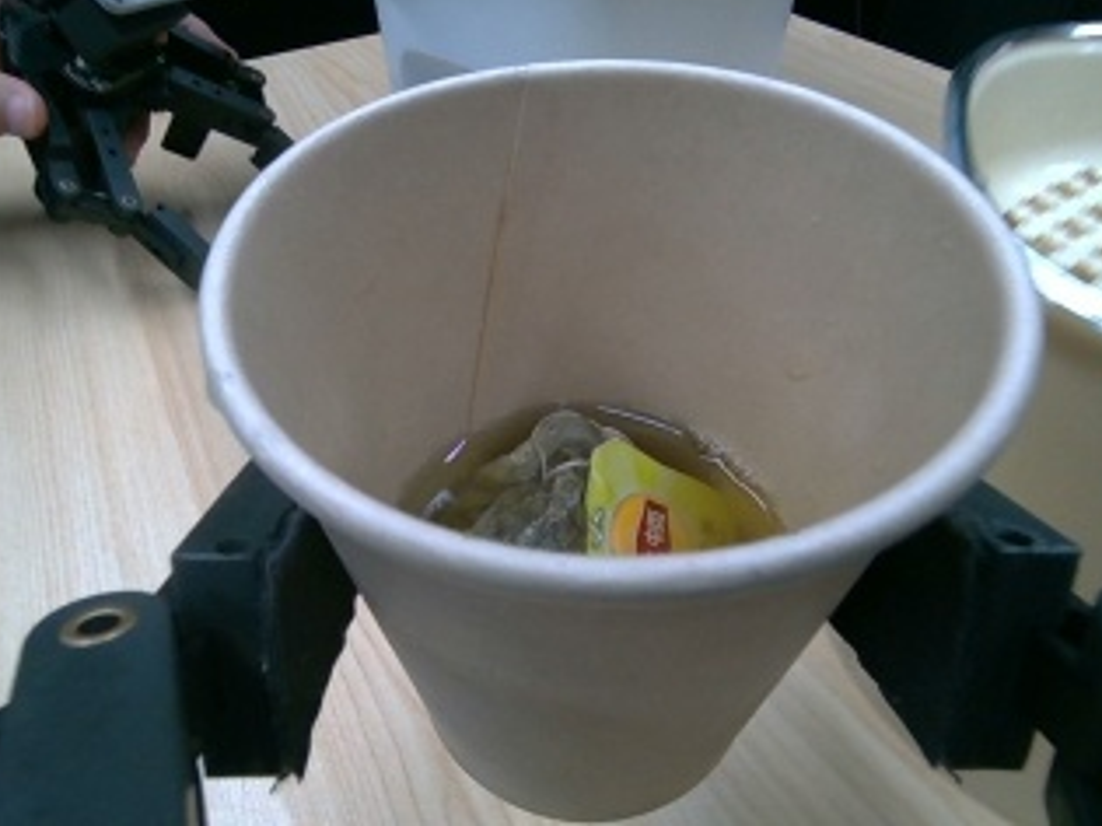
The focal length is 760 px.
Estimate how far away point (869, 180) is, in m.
0.08
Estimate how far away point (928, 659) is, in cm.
7.4
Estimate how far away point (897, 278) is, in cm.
7.9
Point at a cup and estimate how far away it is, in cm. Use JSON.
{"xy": [460, 29], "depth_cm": 31.0}
